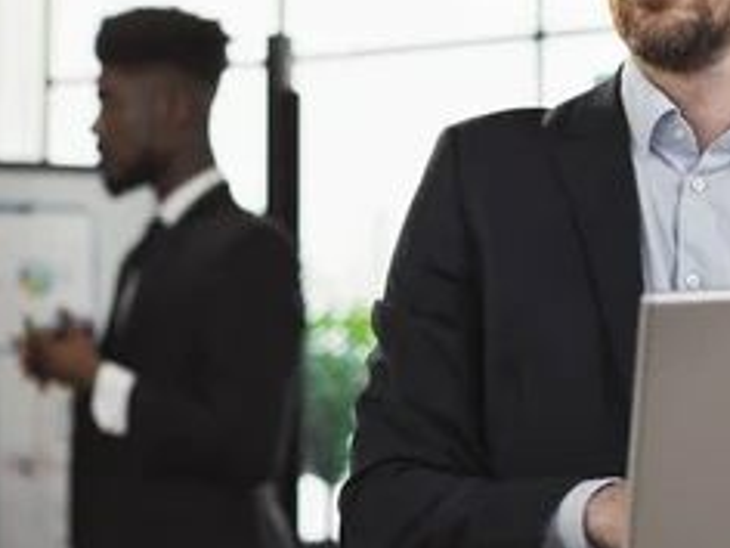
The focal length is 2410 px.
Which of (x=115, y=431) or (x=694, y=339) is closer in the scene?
(x=694, y=339)

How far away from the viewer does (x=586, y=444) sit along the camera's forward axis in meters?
1.63

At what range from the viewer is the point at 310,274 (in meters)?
5.36

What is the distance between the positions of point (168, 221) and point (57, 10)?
2228 millimetres

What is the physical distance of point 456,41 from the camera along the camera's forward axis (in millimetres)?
5410

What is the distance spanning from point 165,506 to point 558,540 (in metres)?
2.27

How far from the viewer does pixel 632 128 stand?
1.74 metres

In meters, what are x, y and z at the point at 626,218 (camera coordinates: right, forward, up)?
(0.18, 1.67, 0.04)

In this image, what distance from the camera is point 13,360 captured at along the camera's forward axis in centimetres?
482

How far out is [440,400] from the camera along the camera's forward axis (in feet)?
5.49

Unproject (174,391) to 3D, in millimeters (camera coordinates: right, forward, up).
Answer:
(-299, 3778, -184)

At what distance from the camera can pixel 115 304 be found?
4.01 m

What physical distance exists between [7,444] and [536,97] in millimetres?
1410

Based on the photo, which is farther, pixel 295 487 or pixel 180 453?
pixel 295 487

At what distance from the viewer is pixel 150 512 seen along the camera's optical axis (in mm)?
3769

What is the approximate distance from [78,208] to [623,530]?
11.6 feet

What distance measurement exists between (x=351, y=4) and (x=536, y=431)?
3.97m

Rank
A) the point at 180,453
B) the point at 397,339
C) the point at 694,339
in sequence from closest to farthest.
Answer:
the point at 694,339 → the point at 397,339 → the point at 180,453

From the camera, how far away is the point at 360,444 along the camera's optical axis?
1.71 meters

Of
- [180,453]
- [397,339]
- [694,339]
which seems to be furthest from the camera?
[180,453]

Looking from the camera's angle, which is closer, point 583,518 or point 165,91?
point 583,518

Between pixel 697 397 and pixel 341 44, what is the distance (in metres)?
4.21

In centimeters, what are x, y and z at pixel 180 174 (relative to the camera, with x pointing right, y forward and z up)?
(-29, 381, 16)
